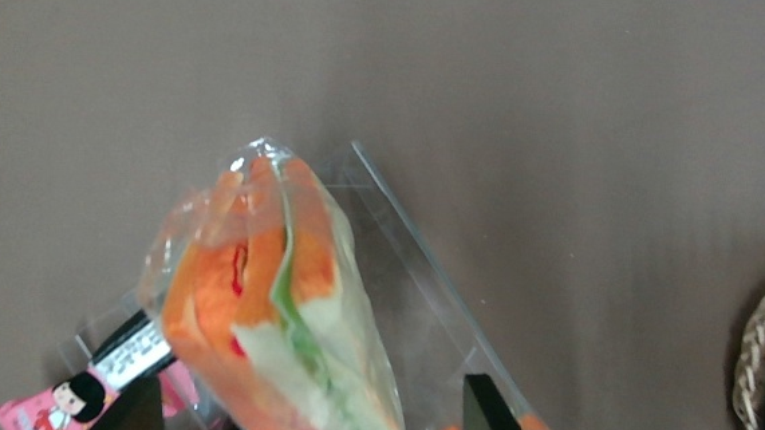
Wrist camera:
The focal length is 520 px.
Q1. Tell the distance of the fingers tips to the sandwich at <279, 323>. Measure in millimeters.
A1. 33

